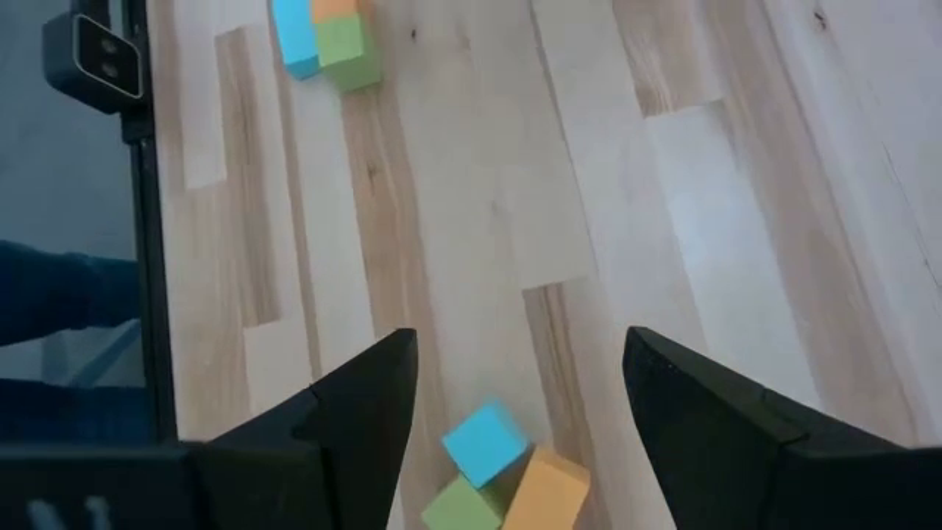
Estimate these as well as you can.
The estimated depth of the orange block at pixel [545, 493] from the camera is 22.2 cm.
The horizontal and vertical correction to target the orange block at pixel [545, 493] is 2.1 cm to the right and 12.2 cm down.
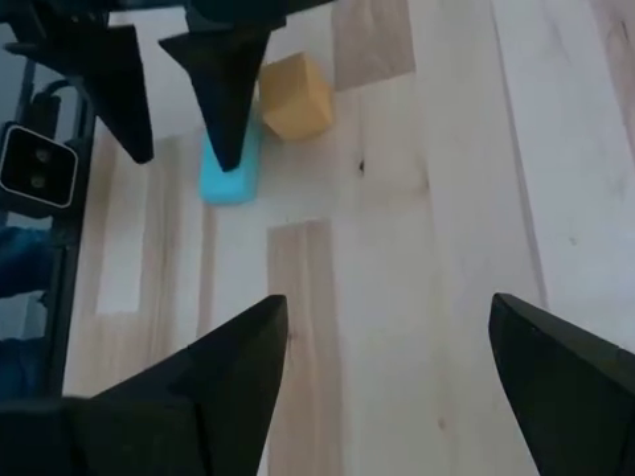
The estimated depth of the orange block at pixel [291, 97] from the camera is 21.5 cm.
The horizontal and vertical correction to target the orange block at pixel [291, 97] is 4.1 cm to the left and 4.8 cm up.
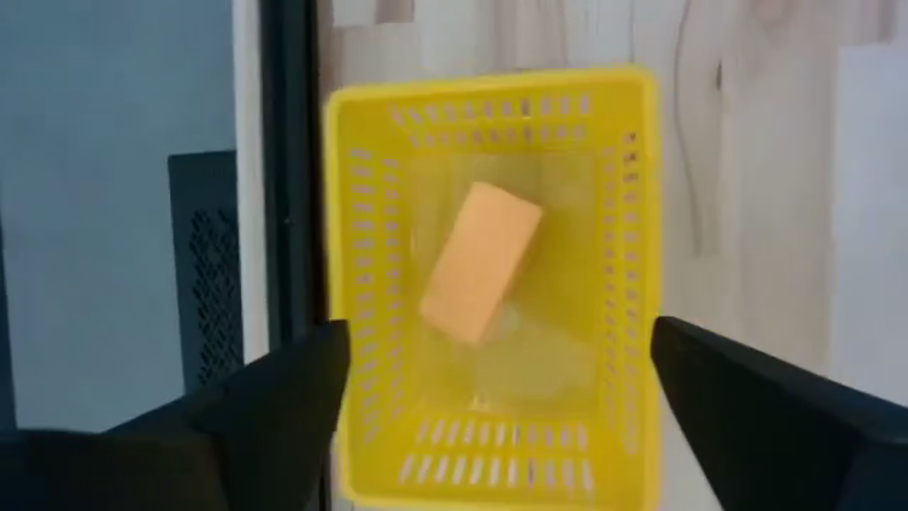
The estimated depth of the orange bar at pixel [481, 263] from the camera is 18.0 cm.
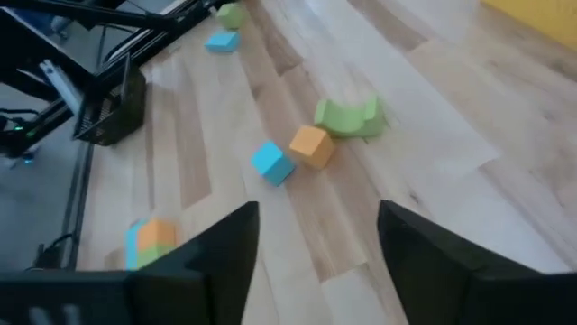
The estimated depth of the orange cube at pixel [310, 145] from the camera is 27.5 cm.
